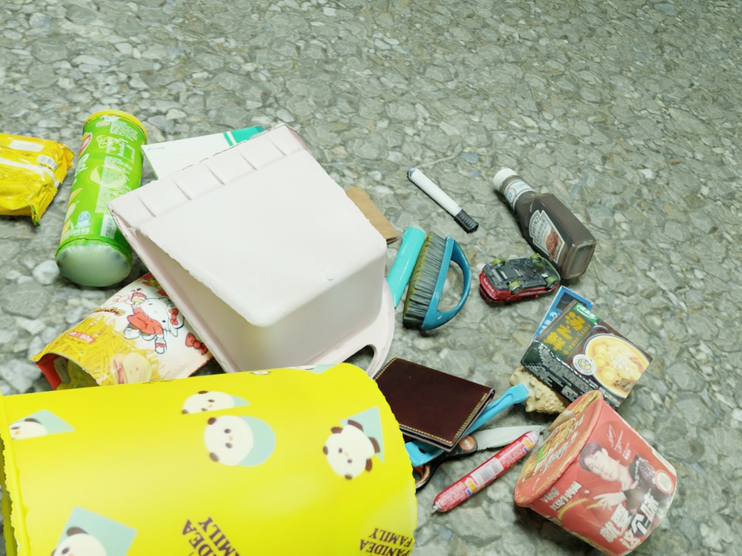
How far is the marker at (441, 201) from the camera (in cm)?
98.7
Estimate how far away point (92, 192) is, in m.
0.741
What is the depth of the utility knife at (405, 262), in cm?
88.0
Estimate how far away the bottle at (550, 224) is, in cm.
97.7
